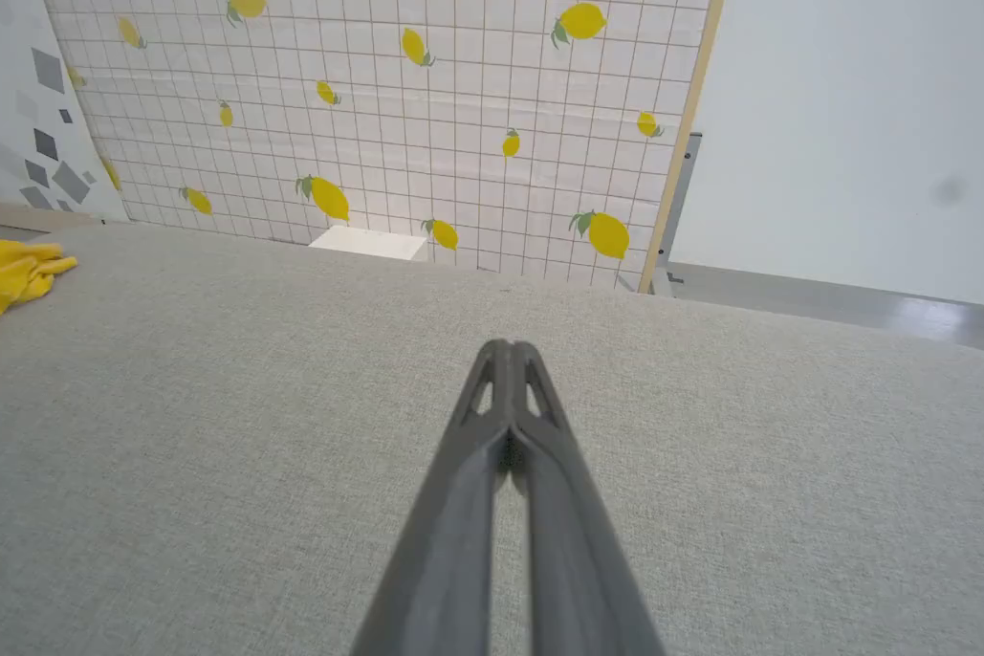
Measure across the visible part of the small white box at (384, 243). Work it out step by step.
Actual span ≈ 23.8 cm
Edge pixels: (322, 235), (430, 250)
Span in the image = √((430 - 322)² + (250 - 235)²) = 109 px
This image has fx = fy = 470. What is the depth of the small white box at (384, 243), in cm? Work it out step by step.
Distance = focal length · actual span / span in the image = 470 · 23.8 / 109 = 102.6 cm
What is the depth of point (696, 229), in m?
1.070
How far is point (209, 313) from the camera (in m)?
0.377
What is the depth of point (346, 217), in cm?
104.1
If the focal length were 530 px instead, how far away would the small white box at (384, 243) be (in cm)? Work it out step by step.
Distance = focal length · actual span / span in the image = 530 · 23.8 / 109 = 115.7 cm
